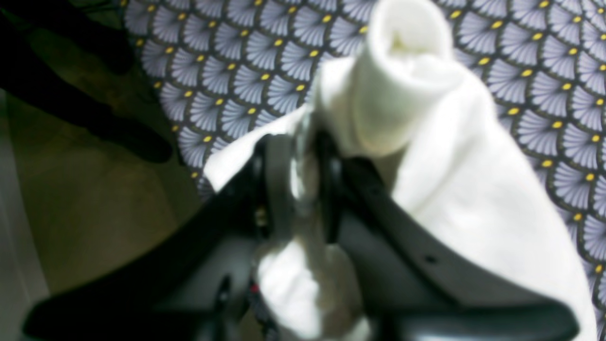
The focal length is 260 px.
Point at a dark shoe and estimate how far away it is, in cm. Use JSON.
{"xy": [127, 133], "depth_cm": 94.2}
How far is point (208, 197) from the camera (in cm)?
18.3
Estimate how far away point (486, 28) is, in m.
0.173
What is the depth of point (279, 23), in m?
0.189
